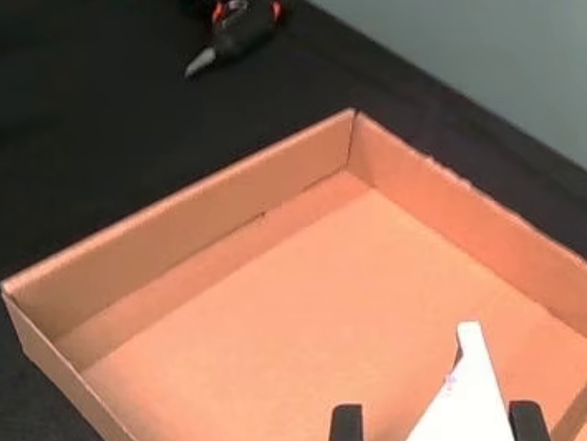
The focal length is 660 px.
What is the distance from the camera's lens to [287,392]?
28.2 cm

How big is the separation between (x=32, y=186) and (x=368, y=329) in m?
0.191

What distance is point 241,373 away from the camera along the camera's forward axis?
0.287 metres

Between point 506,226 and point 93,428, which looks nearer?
point 93,428

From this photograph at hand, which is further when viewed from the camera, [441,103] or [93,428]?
[441,103]

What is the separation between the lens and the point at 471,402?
14.8cm

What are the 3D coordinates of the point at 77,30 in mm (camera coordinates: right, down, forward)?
(-149, -133, 474)

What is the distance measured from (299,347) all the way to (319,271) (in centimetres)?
4.7

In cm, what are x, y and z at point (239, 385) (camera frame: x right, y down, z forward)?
(-2.2, 7.0, 28.4)

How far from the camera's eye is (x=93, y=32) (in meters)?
0.475

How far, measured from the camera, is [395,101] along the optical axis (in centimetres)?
44.8

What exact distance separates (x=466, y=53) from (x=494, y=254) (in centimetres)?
50.6

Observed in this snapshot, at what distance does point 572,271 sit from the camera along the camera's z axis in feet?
0.992

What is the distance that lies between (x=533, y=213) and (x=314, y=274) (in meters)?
0.146

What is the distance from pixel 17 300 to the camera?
0.874 ft

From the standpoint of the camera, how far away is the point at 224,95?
436mm
